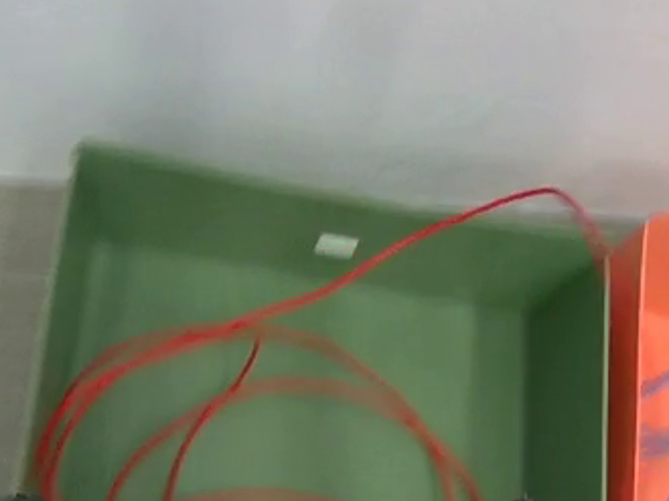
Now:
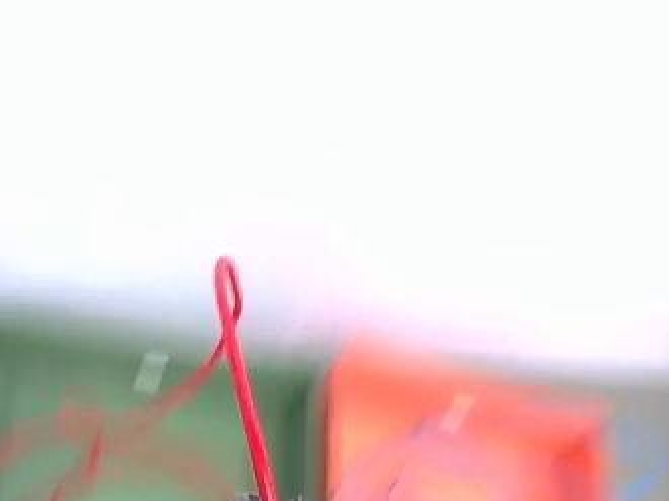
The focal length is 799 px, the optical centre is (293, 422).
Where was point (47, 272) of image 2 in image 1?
[170, 77]
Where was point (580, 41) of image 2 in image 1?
out of view
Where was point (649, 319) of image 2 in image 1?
out of view
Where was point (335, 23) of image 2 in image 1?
out of view
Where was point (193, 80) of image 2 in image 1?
out of view
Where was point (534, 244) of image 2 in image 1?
out of view
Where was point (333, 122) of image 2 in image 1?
out of view
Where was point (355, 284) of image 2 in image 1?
out of view
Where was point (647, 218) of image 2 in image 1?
out of view
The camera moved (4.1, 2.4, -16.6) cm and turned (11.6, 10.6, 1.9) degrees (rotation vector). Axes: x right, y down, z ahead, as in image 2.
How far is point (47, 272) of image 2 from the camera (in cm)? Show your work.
Same point in image 1: (170, 77)
Lens distortion: small
With the camera's turn undone = (170, 77) rotated by (-11.6, -10.6, -1.9) degrees = (16, 251)
Parallax in x = 16 − 47 = -31 px
Pixels from centre = 16 − 293 = -277 px
Depth = (focal length × move right − pixels from centre × move ahead) / parallax = (799 × 4.1 − (-277) × (-16.6)) / (-31) = (3275.9 − 4598.2) / (-31) = -1322.3 / (-31) = 42.7 cm
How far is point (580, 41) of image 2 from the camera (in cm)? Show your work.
Same point in image 1: out of view, so can't triangulate
Estimated depth ≈ 33.5 cm
